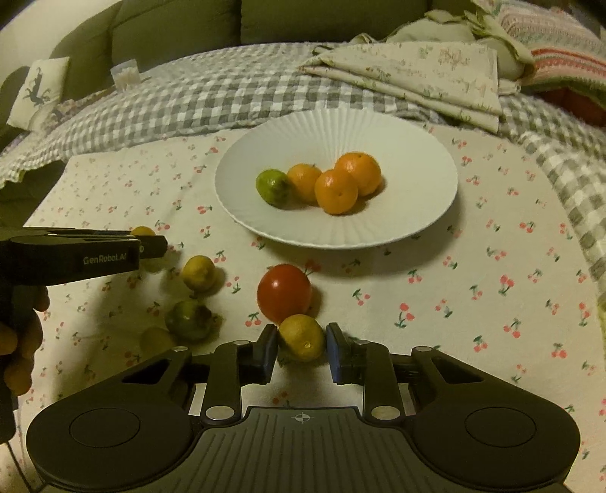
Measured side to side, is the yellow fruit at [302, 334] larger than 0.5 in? Yep.
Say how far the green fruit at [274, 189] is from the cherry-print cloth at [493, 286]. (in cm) About 18.4 cm apart.
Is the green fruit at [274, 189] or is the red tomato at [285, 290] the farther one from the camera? Farther: the green fruit
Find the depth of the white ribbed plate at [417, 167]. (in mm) It's about 236 mm away.
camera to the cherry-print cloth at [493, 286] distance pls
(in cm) It's roughly 17.5 cm from the lens.
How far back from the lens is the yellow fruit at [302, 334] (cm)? Estimated at 13.0 cm.
